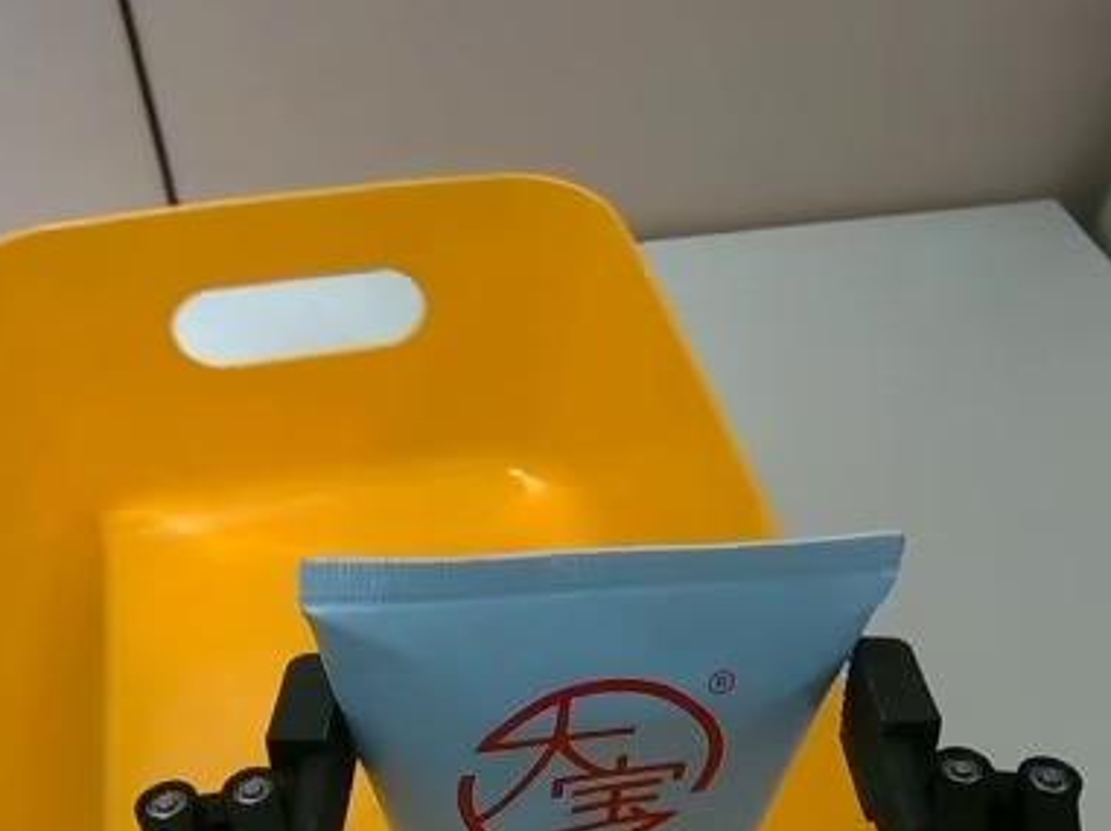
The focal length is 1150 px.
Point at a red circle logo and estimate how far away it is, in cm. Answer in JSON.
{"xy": [599, 759], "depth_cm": 16.8}
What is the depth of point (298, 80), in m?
0.444
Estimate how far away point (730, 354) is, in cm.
49.4
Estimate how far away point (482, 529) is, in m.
0.422
